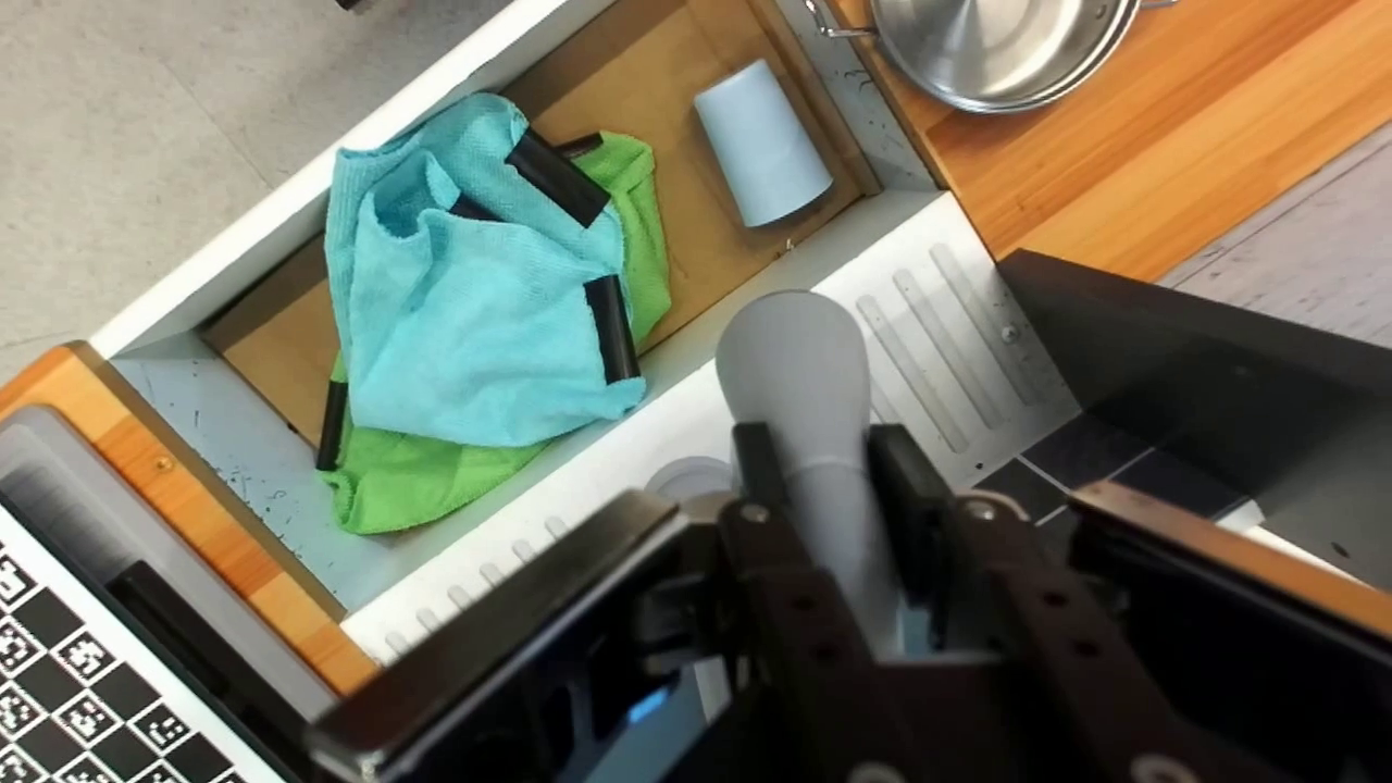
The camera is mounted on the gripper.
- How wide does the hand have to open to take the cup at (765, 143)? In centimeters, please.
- I'd say 4.1 cm.
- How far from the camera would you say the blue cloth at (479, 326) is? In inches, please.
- Looks like 14.5 in.
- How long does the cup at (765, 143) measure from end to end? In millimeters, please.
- My estimate is 66 mm.
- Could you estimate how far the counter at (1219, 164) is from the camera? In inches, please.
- That's 12.4 in.
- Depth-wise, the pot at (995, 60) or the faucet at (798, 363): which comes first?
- The faucet, it seems.
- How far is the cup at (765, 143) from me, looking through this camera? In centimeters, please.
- I'd say 36.3 cm.
